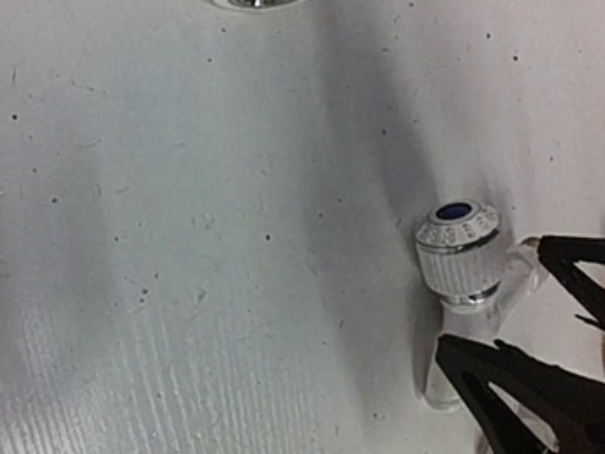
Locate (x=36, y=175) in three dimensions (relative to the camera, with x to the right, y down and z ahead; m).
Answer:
(-0.076, -0.015, 0.159)

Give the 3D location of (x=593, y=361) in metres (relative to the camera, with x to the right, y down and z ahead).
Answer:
(0.213, 0.098, 0.396)

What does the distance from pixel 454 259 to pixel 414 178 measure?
4.5 cm

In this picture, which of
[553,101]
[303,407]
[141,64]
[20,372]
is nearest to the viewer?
[20,372]

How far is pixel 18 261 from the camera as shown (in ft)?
0.509

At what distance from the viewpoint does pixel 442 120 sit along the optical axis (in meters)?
0.281

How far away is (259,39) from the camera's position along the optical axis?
212 millimetres

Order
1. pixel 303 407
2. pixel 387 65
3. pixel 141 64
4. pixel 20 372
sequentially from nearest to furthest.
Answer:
pixel 20 372 → pixel 141 64 → pixel 303 407 → pixel 387 65

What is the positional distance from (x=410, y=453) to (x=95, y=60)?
0.212 metres

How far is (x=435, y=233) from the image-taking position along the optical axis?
0.245 metres

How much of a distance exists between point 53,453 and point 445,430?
189 mm

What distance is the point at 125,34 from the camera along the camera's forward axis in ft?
0.584

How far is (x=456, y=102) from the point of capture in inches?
11.39

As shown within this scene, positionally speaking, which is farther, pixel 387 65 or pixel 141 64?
pixel 387 65

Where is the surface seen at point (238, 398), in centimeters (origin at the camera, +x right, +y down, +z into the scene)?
(-2.2, 6.0, 20.2)

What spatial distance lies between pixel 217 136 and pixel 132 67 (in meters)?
0.037

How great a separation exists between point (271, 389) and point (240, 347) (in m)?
0.022

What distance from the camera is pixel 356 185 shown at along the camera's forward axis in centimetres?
24.1

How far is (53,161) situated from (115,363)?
64 mm

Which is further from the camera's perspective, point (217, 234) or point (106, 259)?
point (217, 234)

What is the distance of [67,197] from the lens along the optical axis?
16.5cm

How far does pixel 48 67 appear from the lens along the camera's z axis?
0.162 metres

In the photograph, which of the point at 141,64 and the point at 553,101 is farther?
the point at 553,101
